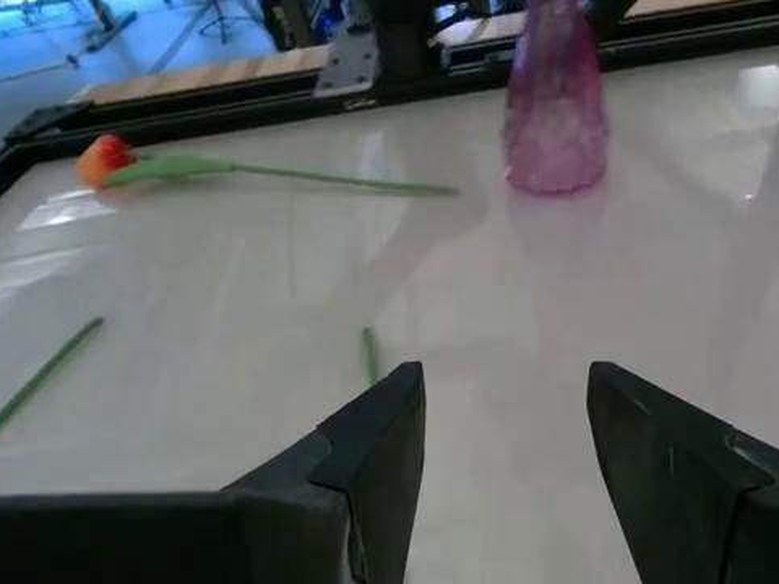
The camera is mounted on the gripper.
Suppose someone nudged the pink vase closer to the gripper. In the camera's view, would it shift left or right?
Left.
Camera's-eye view: which sideways move, left or right, would carry the gripper clear of the pink vase?
Left.
